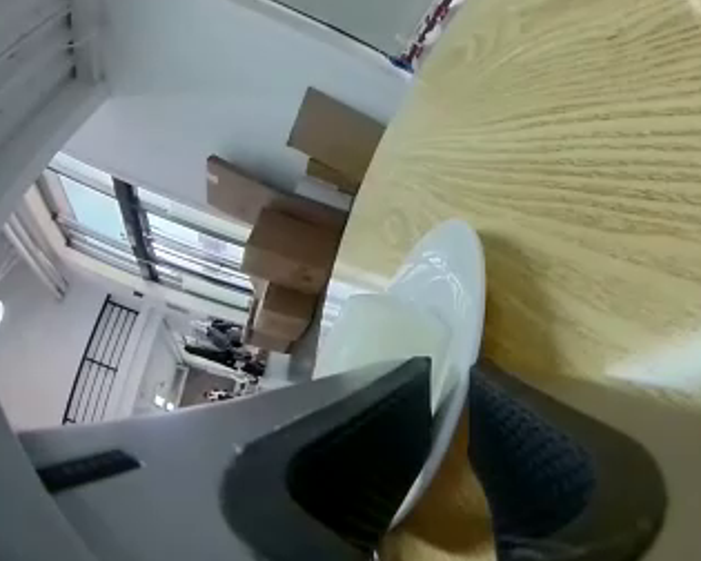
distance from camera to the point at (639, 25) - 0.07 m
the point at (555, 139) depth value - 0.11 m
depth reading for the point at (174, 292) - 6.63 m
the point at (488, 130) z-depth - 0.17 m
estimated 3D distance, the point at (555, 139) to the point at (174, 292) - 7.39 m
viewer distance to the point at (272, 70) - 2.07 m
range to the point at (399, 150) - 0.34 m
